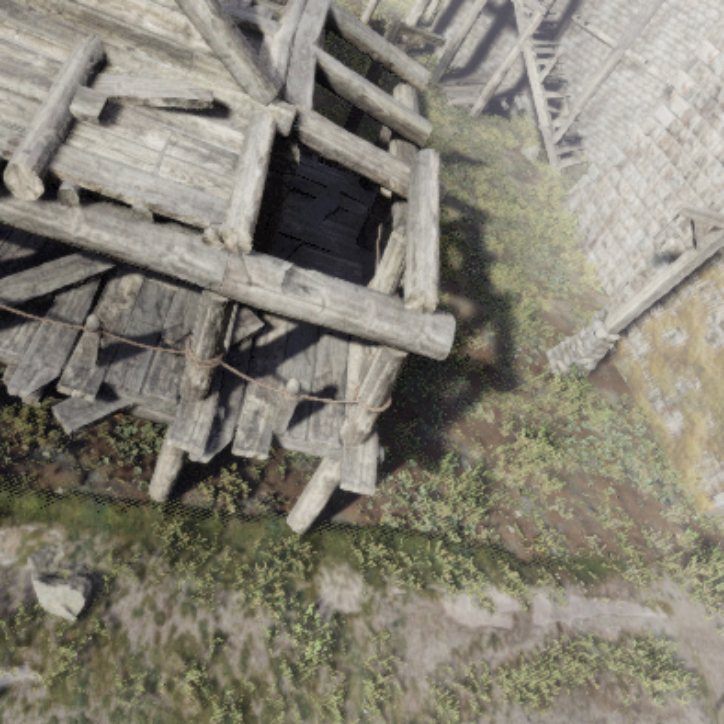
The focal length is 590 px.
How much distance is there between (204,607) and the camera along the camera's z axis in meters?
8.84

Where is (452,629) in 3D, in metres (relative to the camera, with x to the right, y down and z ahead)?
(1.45, 4.51, 10.30)

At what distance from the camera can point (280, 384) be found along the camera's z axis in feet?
29.1

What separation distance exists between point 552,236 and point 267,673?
16.5 m

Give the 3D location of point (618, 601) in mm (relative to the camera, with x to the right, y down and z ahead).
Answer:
(4760, 4548, 12010)

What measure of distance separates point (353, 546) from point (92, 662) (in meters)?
4.58

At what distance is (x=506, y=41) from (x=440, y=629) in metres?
24.0

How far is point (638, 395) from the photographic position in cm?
1617

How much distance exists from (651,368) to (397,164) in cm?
1054

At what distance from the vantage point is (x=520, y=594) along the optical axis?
36.9 ft

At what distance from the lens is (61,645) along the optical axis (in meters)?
7.73

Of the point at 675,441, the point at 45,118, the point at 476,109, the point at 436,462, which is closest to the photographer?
the point at 45,118

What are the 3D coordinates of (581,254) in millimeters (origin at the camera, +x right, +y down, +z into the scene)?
(6836, -3459, 19778)

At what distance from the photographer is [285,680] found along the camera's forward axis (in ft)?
28.7

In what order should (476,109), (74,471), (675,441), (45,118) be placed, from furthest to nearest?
(476,109) → (675,441) → (74,471) → (45,118)

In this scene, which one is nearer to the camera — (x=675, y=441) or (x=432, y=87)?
(x=675, y=441)

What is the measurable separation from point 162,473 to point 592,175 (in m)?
17.2

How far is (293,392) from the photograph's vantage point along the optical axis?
7844 mm

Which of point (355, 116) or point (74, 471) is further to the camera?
point (355, 116)

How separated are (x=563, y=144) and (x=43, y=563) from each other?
976 inches

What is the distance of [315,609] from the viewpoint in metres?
9.52

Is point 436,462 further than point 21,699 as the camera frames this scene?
Yes

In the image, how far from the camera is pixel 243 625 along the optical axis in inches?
352
